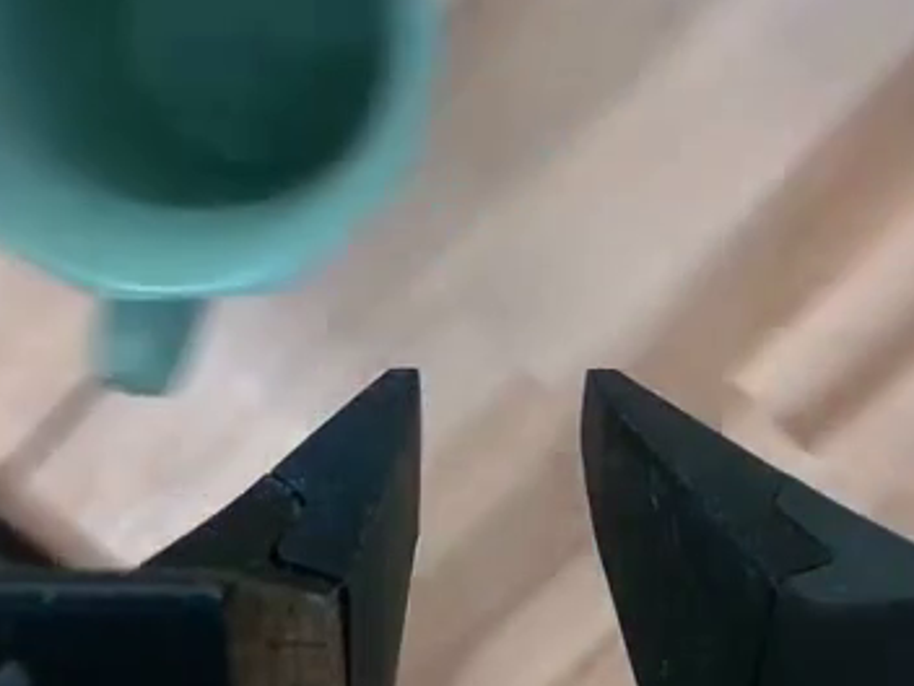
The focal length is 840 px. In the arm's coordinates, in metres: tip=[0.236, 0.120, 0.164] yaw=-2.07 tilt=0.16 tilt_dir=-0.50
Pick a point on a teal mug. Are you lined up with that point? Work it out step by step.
Teal mug: pixel (157, 42)
Spot straight below the gripper: (469, 220)
Offset right in the image ≈ -0.085 m
Offset up in the image ≈ 0.055 m
Image right, in the arm's axes = (cos(yaw), sin(yaw)) = (cos(-2.07), sin(-2.07)) = (-0.479, -0.878)
Image up, in the arm's axes = (-sin(yaw), cos(yaw)) = (0.878, -0.479)
Move = offset right × image right + offset up × image up = -0.085 × (-0.479, -0.878) + 0.055 × (0.878, -0.479) = (0.089, 0.048) m
Target = tip + move = (0.236, 0.120) + (0.089, 0.048) = (0.325, 0.168) m
Length of the move = √(0.089² + 0.048²) = 0.101 m
Lined up (within 0.02 m)? 0.101 ≥ 0.02, so no
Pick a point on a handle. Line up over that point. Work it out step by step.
Handle: pixel (146, 328)
Spot straight below the gripper: (469, 220)
Offset right in the image ≈ -0.066 m
Offset up in the image ≈ -0.003 m
Image right, in the arm's axes = (cos(yaw), sin(yaw)) = (cos(-2.07), sin(-2.07)) = (-0.479, -0.878)
Image up, in the arm's axes = (-sin(yaw), cos(yaw)) = (0.878, -0.479)
Move = offset right × image right + offset up × image up = -0.066 × (-0.479, -0.878) + (-0.003) × (0.878, -0.479) = (0.029, 0.059) m
Target = tip + move = (0.236, 0.120) + (0.029, 0.059) = (0.265, 0.179) m
Length of the move = √(0.029² + 0.059²) = 0.066 m
Lined up to begin with (within 0.02 m)? 0.066 ≥ 0.02, so no
